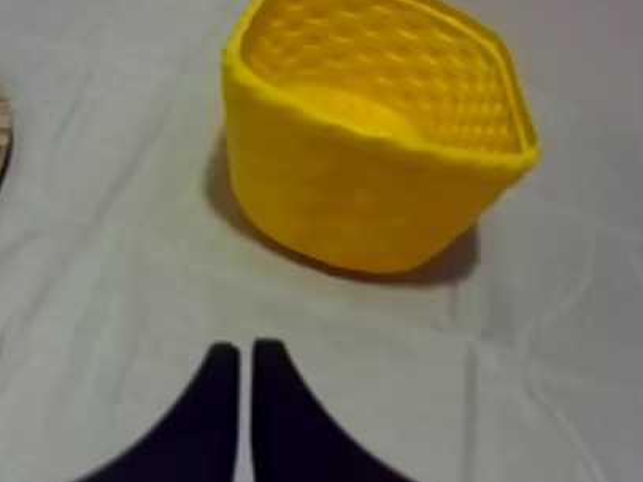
Estimate the real-world distance between pixel (546, 203) and pixel (254, 153). 10.7 in.
How far off is pixel (481, 455) from whoever took this picture? 11.9 in.
Depth of pixel (254, 153) from the viewer? 12.4 in.
